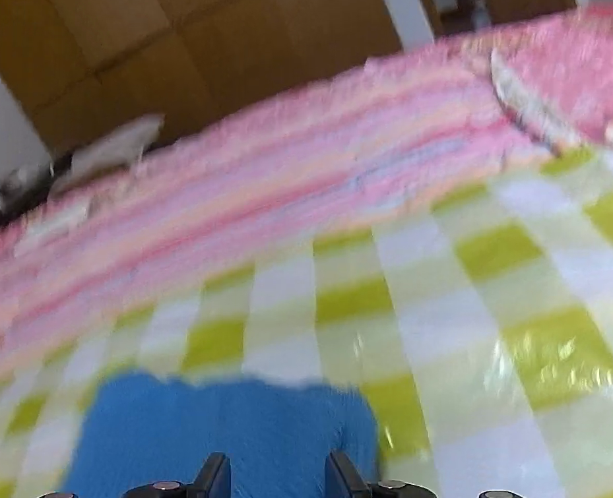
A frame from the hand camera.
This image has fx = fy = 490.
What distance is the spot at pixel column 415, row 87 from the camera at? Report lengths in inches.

Close to 29.9 inches.

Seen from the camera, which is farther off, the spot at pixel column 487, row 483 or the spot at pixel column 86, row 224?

The spot at pixel column 86, row 224 is further away.

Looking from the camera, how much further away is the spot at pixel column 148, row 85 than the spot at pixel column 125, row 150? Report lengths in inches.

Estimated 27.6 inches.

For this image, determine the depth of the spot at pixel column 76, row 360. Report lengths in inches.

Its depth is about 18.2 inches.

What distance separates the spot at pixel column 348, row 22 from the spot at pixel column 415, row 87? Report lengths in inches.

Roughly 54.0 inches.

